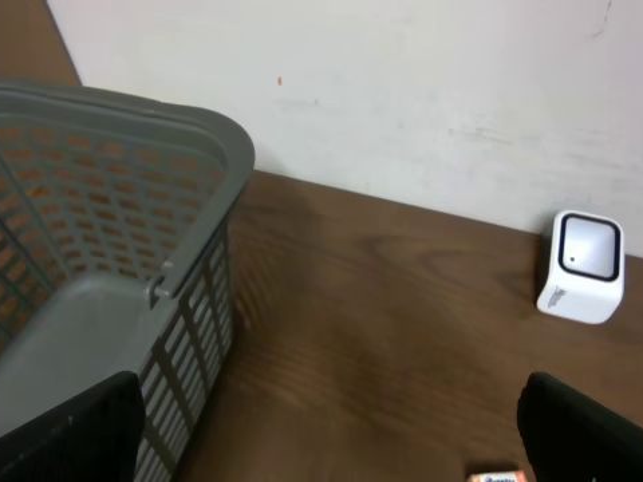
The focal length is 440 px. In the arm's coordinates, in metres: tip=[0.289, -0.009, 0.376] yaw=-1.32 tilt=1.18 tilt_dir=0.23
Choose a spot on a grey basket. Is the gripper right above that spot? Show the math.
Grey basket: at (71, 185)
Going straight down, the gripper lands: below the image
Offset right in the image ≈ -0.252 m
Offset up in the image ≈ 0.299 m
Image right, in the arm's axes = (cos(yaw), sin(yaw)) = (cos(-1.32), sin(-1.32)) = (0.248, -0.969)
Image up, in the arm's axes = (-sin(yaw), cos(yaw)) = (0.969, 0.248)
Move = offset right × image right + offset up × image up = -0.252 × (0.248, -0.969) + 0.299 × (0.969, 0.248) = (0.227, 0.318) m
Goal = tip + move = (0.289, -0.009) + (0.227, 0.318) = (0.516, 0.309) m
Length of the move = √(0.227² + 0.318²) = 0.391 m
Lined up (within 0.02 m)? 0.391 ≥ 0.02, so no
